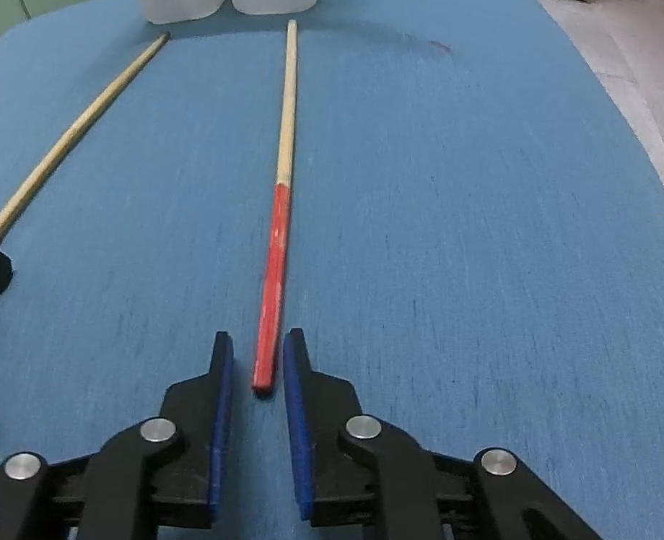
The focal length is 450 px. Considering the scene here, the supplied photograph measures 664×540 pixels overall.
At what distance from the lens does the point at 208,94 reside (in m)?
0.217

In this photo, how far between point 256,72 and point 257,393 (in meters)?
0.179

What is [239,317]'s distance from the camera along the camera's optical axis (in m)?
0.137

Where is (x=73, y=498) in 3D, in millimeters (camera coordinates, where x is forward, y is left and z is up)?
(60, 43, -41)

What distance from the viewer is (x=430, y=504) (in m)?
0.063

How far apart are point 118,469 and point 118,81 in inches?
9.62

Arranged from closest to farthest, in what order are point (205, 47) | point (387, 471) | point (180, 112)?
point (387, 471)
point (180, 112)
point (205, 47)

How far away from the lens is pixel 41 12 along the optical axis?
1.220 meters

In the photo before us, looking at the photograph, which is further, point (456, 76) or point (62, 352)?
point (456, 76)

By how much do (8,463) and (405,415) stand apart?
0.096 m

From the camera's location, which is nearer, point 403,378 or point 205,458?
point 205,458

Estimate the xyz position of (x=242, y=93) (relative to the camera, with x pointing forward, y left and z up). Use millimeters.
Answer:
(214, 45, 92)

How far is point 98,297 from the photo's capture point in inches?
5.64

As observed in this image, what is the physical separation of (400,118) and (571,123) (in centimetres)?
8.8

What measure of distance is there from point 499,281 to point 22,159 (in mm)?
247

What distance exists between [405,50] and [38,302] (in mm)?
228

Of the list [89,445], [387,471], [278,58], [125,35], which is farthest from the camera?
[125,35]

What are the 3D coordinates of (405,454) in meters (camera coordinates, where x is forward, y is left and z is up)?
(0.075, -0.014, -0.033)

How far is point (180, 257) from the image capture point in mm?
153

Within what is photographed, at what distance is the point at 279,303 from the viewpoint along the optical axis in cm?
13.7

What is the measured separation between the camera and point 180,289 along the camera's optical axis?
14.5 centimetres

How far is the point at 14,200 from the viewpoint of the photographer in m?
0.174

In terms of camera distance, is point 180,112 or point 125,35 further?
point 125,35
